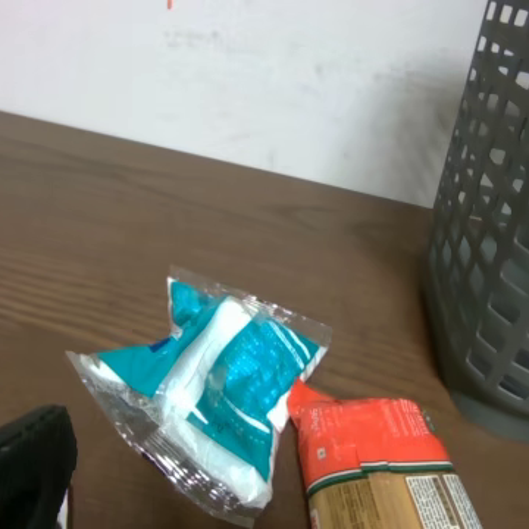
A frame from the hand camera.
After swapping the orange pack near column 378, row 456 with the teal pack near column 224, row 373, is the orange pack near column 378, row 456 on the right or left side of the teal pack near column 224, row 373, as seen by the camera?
left
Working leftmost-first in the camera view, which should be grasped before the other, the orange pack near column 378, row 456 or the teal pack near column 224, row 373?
the teal pack
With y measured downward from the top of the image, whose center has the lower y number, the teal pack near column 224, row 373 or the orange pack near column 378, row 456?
the teal pack
